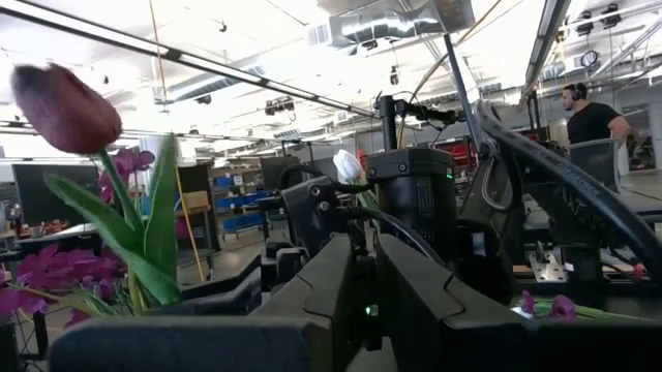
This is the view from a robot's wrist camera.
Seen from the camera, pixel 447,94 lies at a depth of 5.0 m.
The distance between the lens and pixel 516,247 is 1.0 m.
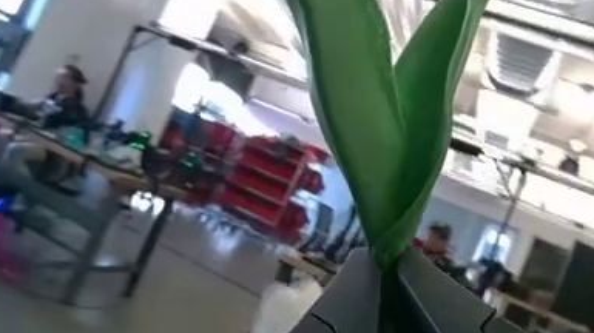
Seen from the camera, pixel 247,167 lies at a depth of 5.1 m.
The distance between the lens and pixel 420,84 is 0.1 m.
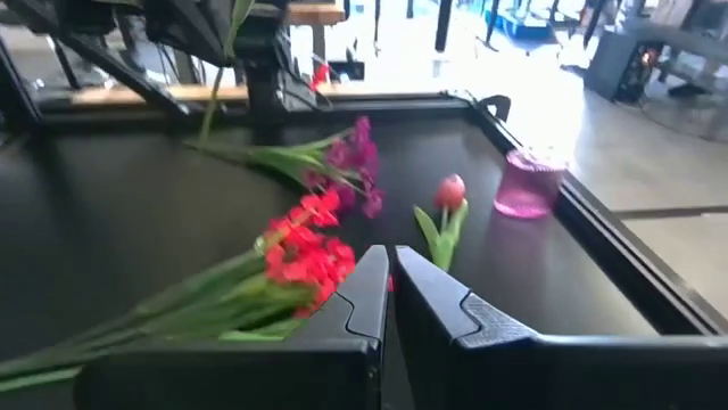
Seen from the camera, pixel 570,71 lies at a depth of 3.6 m.
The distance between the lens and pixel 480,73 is 3.5 m.
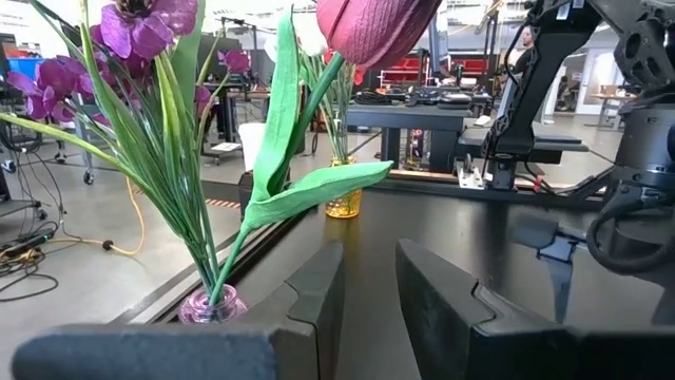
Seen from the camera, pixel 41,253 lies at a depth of 2.1 m.
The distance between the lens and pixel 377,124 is 1.1 m.
